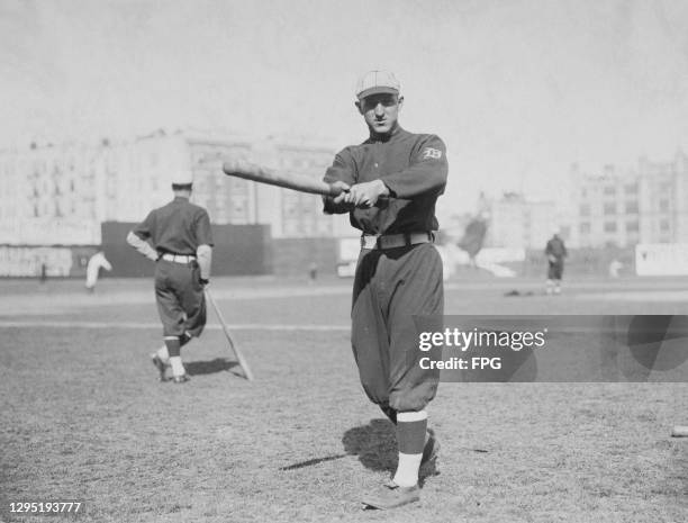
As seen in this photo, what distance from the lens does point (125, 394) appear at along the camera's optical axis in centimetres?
751

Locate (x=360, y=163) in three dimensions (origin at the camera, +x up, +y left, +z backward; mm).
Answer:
(504, -84, -4293)

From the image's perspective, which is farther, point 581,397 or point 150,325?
point 150,325

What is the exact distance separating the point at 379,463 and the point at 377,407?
195 centimetres

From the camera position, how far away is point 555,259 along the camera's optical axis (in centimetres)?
2452

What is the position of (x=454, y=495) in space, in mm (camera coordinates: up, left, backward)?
(-1150, -544, -4094)

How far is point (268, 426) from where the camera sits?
5.92 m

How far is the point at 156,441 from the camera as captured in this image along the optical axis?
5.47m

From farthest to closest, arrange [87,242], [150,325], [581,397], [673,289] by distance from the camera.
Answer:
[87,242] > [673,289] > [150,325] > [581,397]

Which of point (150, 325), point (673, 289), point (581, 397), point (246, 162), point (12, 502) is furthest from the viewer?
point (673, 289)

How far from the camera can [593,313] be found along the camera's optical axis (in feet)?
55.0

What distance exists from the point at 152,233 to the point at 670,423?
4.98 meters

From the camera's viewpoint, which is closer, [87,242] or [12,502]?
[12,502]

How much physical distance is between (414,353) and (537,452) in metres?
1.42

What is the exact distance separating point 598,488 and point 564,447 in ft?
3.23

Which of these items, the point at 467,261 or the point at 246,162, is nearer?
the point at 246,162

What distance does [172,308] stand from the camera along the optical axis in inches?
324

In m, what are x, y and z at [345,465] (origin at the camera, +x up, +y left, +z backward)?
(-1.16, -0.01, -4.73)

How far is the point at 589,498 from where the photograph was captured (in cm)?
400

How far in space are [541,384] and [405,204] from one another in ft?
14.6

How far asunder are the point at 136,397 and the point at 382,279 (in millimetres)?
3899

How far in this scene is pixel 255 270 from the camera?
5272cm

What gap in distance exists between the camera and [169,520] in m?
3.72
